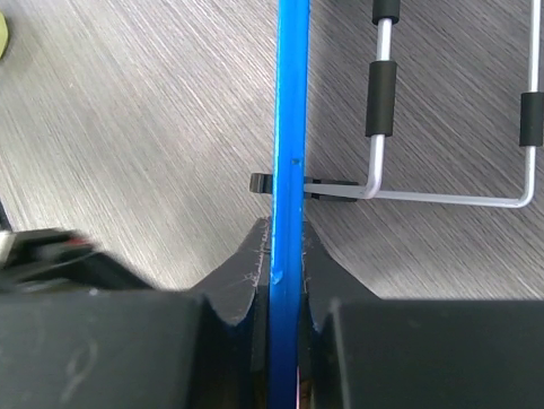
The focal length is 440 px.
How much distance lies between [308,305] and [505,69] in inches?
8.46

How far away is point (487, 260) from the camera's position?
0.238 meters

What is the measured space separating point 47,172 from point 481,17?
0.428m

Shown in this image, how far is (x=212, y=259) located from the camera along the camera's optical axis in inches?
13.59

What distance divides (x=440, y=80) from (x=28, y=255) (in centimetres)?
24.4

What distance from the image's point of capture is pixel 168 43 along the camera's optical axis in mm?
375

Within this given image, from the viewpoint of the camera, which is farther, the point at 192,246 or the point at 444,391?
the point at 192,246

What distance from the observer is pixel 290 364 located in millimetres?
83

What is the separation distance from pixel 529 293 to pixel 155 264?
0.913 ft

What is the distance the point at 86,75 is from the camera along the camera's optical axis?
437 mm

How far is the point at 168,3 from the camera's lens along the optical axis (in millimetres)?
376

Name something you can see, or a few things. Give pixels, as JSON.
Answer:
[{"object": "wire stand", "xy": [450, 77]}]

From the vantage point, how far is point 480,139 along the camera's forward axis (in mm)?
240

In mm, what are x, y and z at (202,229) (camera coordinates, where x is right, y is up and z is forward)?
(-54, -19, 351)

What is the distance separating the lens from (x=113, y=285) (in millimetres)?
263

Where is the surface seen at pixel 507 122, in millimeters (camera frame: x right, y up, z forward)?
(129, 45, 232)

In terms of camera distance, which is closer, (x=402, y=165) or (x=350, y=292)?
(x=350, y=292)

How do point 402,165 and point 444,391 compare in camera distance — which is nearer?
point 444,391
